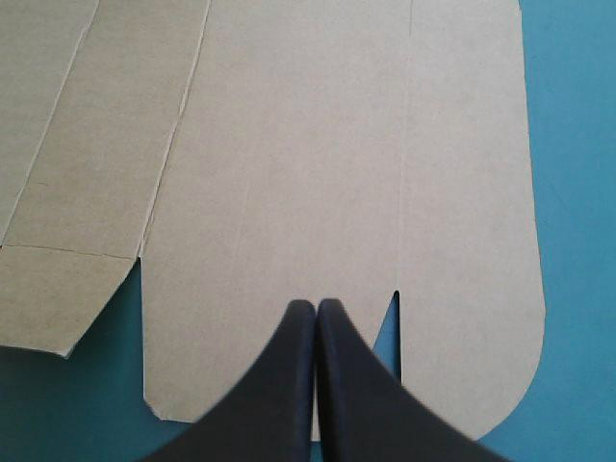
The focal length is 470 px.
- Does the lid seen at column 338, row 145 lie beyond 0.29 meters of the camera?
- yep
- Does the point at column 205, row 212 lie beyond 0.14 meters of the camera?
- yep
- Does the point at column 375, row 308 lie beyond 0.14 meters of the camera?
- yep
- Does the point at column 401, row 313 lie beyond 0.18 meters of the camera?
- yep
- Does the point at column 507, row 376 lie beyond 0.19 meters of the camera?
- yep
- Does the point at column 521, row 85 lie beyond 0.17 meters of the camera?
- yep
